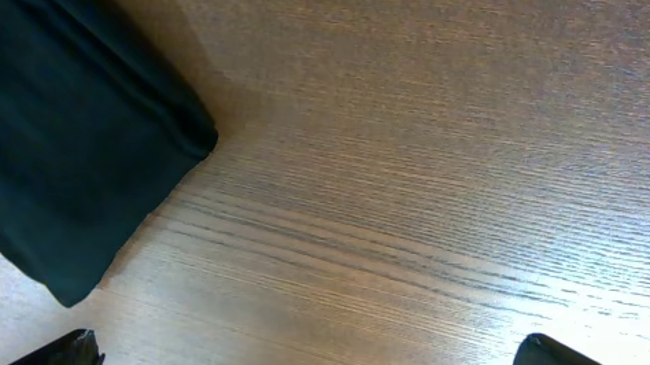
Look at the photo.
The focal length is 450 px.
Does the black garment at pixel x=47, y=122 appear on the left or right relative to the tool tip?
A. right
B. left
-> B.
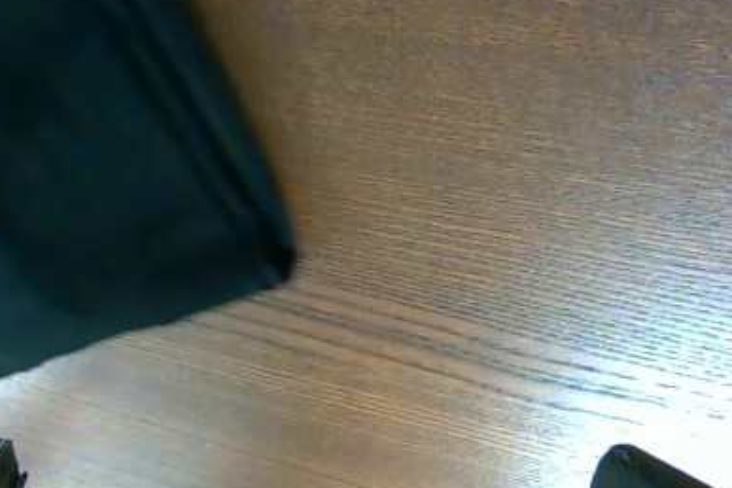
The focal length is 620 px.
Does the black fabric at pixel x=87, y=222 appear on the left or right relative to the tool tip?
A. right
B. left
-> B.
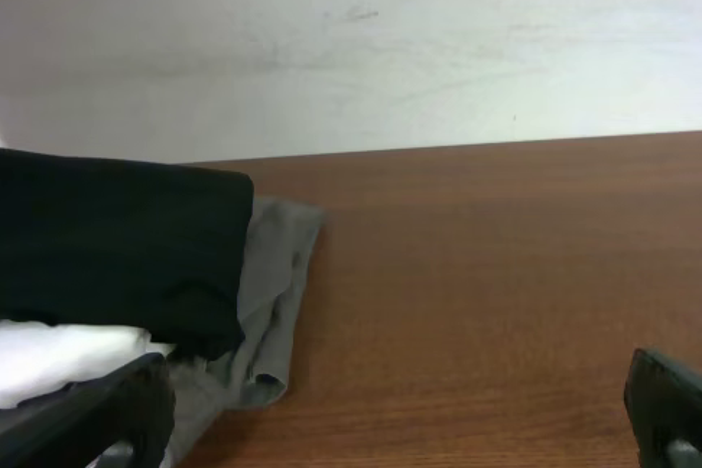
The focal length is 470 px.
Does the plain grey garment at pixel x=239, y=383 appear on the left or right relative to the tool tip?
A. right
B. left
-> B.
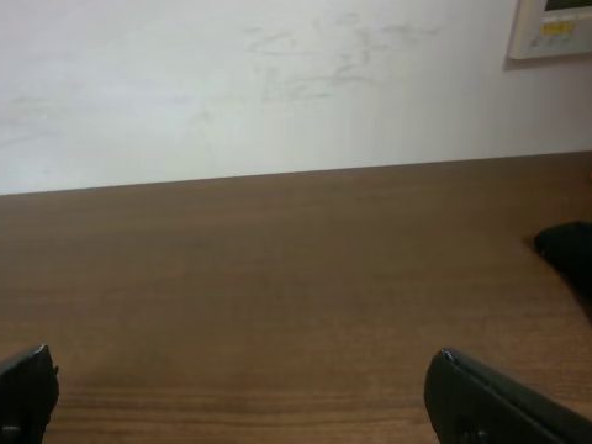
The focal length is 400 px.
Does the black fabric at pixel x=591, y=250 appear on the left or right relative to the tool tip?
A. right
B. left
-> A.
